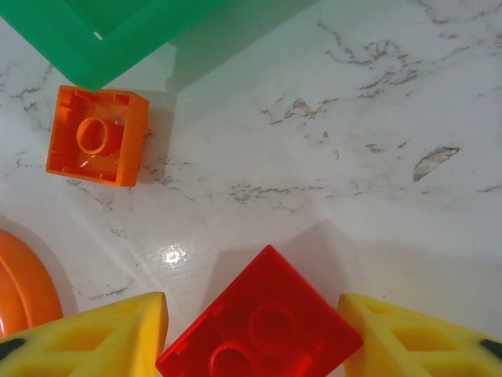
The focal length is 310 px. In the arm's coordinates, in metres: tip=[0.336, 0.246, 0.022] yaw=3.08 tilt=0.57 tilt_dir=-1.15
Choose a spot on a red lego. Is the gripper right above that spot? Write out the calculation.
Red lego: pixel (269, 326)
Going straight down, the gripper lands at: (252, 310)
Offset right in the image: about 0.009 m
Offset up in the image: about 0.001 m
Image right, in the arm's axes = (cos(yaw), sin(yaw)) = (cos(3.08), sin(3.08)) = (-0.998, 0.062)
Image up, in the arm's axes = (-sin(yaw), cos(yaw)) = (-0.062, -0.998)
Move = offset right * image right + offset up * image up = 0.009 * (-0.998, 0.062) + 0.001 * (-0.062, -0.998) = (-0.009, 0.000) m
Goal = tip + move = (0.336, 0.246) + (-0.009, 0.000) = (0.327, 0.246) m
Length of the move = sqrt((-0.009)^2 + 0.000^2) = 0.009 m
Lined up (within 0.02 m)? 0.009 < 0.02, so yes
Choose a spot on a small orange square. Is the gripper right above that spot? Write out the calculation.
Small orange square: pixel (100, 126)
Going straight down, the gripper lands at: (252, 310)
Offset right in the image: about -0.056 m
Offset up in the image: about 0.061 m
Image right, in the arm's axes = (cos(yaw), sin(yaw)) = (cos(3.08), sin(3.08)) = (-0.998, 0.062)
Image up, in the arm's axes = (-sin(yaw), cos(yaw)) = (-0.062, -0.998)
Move = offset right * image right + offset up * image up = -0.056 * (-0.998, 0.062) + 0.061 * (-0.062, -0.998) = (0.052, -0.064) m
Goal = tip + move = (0.336, 0.246) + (0.052, -0.064) = (0.388, 0.182) m
Length of the move = sqrt(0.052^2 + (-0.064)^2) = 0.082 m
Lined up (within 0.02 m)? 0.082 >= 0.02, so no
